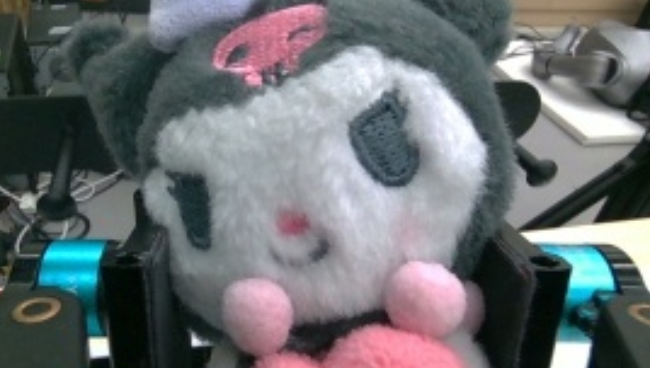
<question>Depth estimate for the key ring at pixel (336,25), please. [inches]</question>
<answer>There isn't a key ring in this view.</answer>
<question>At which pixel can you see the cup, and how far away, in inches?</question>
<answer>The camera can't see the cup from here.</answer>
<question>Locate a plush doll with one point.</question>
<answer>(316,182)</answer>
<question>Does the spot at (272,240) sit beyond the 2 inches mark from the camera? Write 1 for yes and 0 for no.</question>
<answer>1</answer>
